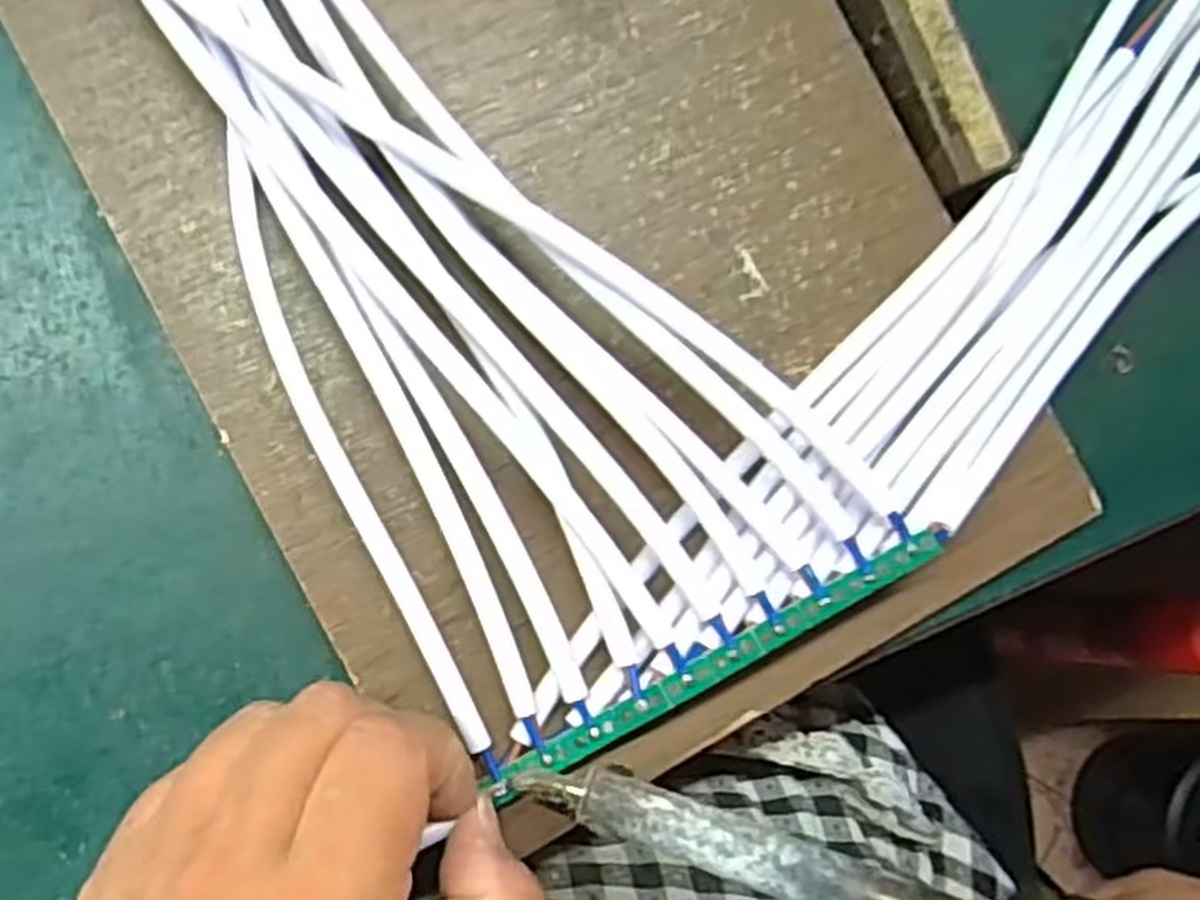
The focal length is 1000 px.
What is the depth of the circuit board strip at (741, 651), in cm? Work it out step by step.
Opposite edges: (491, 787), (945, 539)
Physical size ≈ 12.6 cm
Size in the image = sqrt((945 - 491)^2 + (787 - 539)^2) = 517 px
Depth = focal length * physical size / size in the image = 1000 * 12.6 / 517 = 24.4 cm
